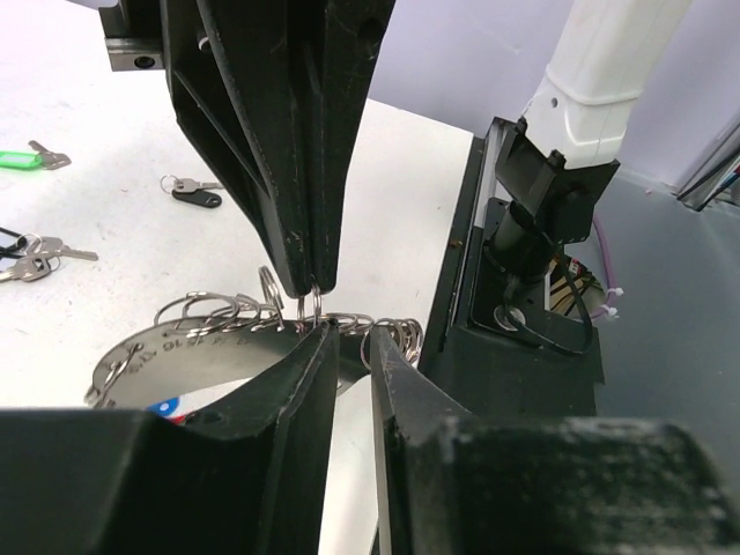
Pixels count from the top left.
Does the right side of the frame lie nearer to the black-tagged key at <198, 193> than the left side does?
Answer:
no
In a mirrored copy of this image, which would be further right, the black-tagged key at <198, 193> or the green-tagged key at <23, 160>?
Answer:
the green-tagged key
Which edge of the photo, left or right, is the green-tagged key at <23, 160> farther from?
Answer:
right
